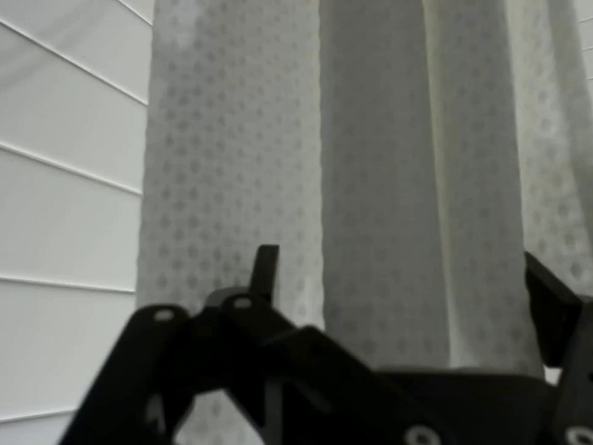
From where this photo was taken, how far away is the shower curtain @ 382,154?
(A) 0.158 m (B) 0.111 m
A
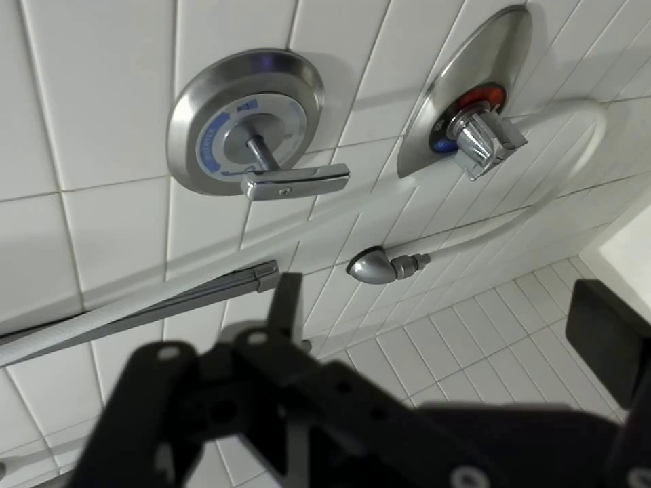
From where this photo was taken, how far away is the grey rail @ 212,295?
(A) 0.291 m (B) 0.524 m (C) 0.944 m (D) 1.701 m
B
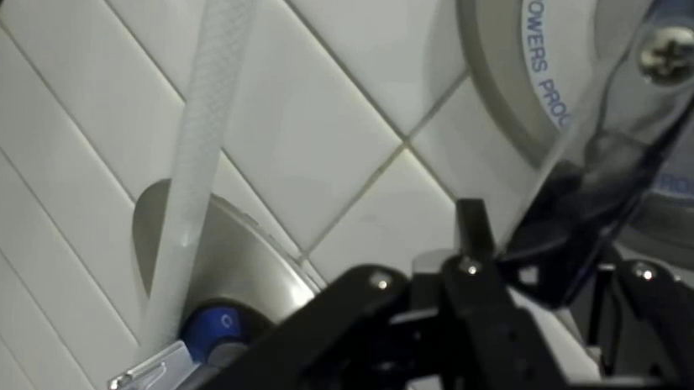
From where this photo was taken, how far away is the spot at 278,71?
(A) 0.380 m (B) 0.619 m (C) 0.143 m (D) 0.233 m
D
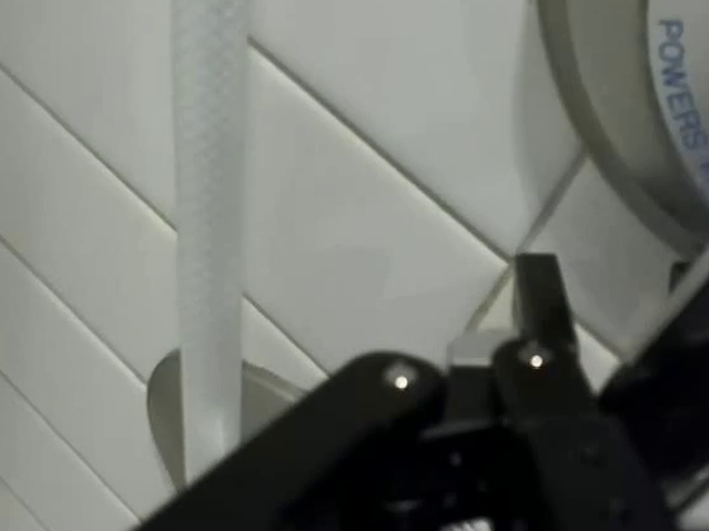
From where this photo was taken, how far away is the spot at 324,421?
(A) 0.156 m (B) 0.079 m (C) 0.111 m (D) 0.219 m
C
